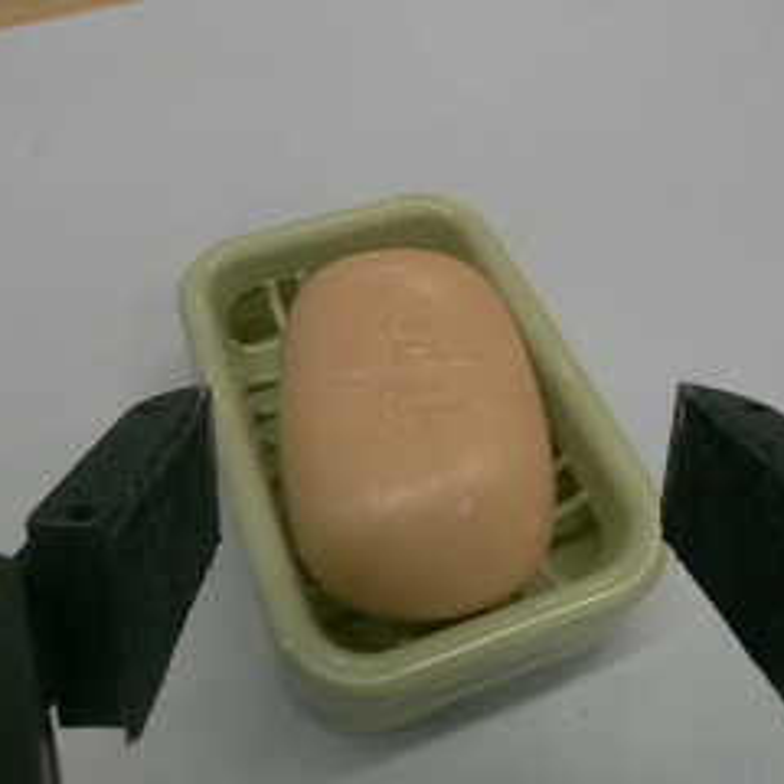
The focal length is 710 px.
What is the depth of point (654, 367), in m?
0.201
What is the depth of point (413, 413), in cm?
13.9
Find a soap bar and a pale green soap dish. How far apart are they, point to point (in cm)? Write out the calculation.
Soap bar: pixel (416, 465), depth ≈ 13.3 cm
Pale green soap dish: pixel (377, 671), depth ≈ 12.6 cm
Gap across the image ≈ 3.7 cm
Depth gap = 13.3 - 12.6 = 0.7 cm
Distance = √(gap across the image² + depth gap²) = √(3.7² + 0.7²) = 3.8 cm
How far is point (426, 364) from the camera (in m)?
0.145
